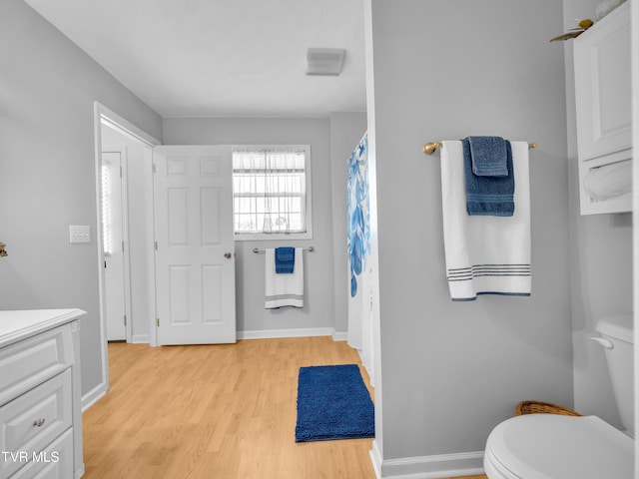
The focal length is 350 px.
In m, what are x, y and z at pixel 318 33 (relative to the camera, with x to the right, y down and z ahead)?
(-0.01, -1.31, 2.21)

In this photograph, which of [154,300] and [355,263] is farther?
[154,300]

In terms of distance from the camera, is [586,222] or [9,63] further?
[9,63]

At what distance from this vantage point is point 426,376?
4.83ft

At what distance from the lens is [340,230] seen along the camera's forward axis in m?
3.57

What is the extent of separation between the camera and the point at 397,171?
1.46m

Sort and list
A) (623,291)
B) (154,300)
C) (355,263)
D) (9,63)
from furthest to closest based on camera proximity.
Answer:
(154,300)
(355,263)
(9,63)
(623,291)

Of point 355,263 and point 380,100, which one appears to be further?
point 355,263

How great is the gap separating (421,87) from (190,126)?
287 centimetres

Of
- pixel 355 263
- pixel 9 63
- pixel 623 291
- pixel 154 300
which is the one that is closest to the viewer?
pixel 623 291

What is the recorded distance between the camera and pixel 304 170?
3.67 m

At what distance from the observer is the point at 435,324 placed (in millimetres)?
1479

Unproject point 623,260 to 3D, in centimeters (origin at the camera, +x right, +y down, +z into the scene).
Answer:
(113, 8, 129)

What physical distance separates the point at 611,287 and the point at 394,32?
4.39 feet

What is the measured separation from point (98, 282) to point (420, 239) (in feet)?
7.23

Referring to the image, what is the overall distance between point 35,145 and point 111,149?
1.77 metres

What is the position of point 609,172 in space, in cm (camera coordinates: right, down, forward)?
(97, -23, 116)

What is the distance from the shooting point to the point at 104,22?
2.04m

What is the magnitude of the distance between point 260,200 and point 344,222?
92 centimetres

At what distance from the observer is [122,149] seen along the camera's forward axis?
3.54 metres

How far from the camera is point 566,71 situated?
150 cm

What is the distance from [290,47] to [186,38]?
67 centimetres

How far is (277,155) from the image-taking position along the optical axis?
12.0 feet
